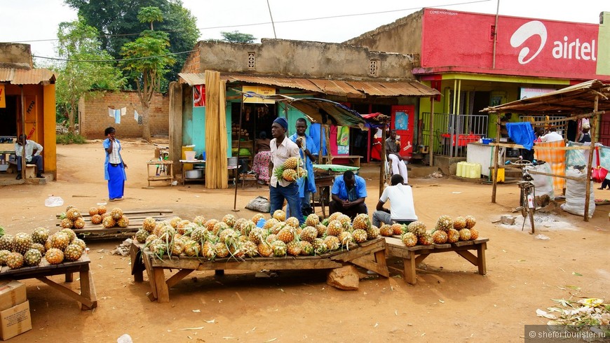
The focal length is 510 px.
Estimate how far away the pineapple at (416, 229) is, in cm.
607.0
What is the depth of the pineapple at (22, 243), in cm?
480.5
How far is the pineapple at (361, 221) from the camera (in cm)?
603.9
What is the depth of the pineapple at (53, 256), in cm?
476.2
